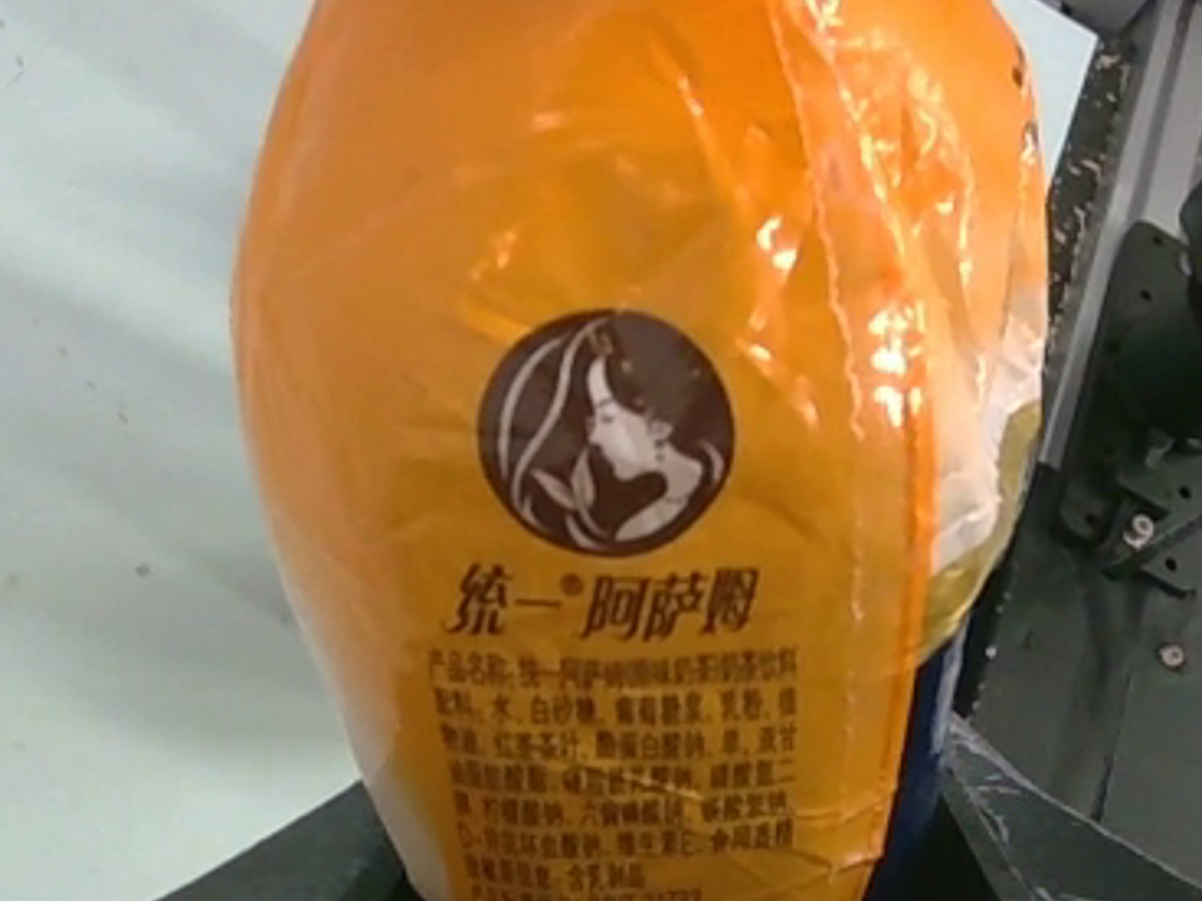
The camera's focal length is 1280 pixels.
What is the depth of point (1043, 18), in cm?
70.4
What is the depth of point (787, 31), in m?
0.07
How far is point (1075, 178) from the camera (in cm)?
65.9
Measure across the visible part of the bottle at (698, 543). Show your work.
Physical size ≈ 4.9 cm
Endpoints: (276, 543), (1000, 543)
Size in pixels = 1000 - 276 = 724 px
